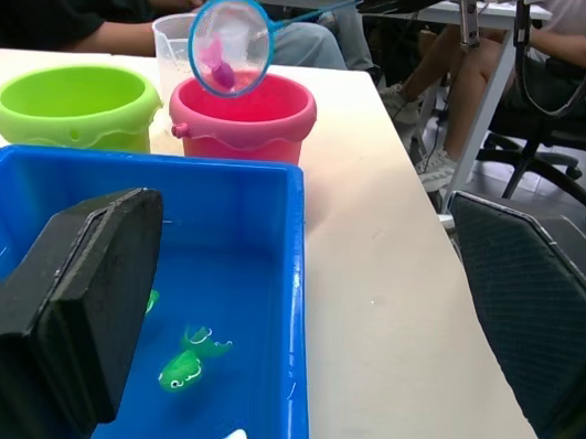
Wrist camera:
### Quick one: depth of the spot at column 572, row 4 in m? Number only.
1.209

### Could you tell me how far apart the spot at column 572, row 4 and the spot at column 259, row 395 really are in m? Number only.
1.438

### Please report the distance between the lens and the spot at column 288, row 220. Use m. Number only.
0.232

